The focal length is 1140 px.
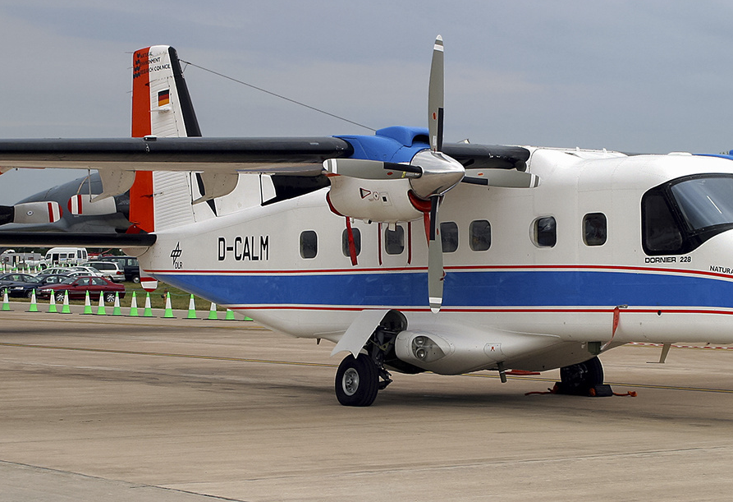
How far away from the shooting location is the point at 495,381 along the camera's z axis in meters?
18.2

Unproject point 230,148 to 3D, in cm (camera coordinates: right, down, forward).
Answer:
(-154, -116, 1298)

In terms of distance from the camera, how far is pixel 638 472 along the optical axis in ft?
29.4

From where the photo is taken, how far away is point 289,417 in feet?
42.8

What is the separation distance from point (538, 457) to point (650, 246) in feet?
12.2

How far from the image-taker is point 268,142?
42.9ft

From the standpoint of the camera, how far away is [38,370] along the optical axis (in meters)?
19.6

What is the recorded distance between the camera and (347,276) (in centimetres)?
1561

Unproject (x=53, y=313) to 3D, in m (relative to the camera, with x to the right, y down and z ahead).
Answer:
(-11.29, 2.26, 41.68)

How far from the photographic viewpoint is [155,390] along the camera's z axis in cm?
1638

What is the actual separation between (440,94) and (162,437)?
514 centimetres

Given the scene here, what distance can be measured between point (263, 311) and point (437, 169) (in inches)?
194

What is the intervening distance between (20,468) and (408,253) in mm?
6831

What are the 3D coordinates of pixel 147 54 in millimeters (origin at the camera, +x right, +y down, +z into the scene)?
(-3843, -3443, 20245)

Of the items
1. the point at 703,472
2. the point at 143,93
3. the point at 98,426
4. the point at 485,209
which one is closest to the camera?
the point at 703,472

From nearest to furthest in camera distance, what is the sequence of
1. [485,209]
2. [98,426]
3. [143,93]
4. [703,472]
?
[703,472] → [98,426] → [485,209] → [143,93]

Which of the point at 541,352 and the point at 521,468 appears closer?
the point at 521,468

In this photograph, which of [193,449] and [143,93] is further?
[143,93]

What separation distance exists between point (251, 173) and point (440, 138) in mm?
2349

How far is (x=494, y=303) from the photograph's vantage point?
14.0 meters

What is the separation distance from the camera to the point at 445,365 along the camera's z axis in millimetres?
14240

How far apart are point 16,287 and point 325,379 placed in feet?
137
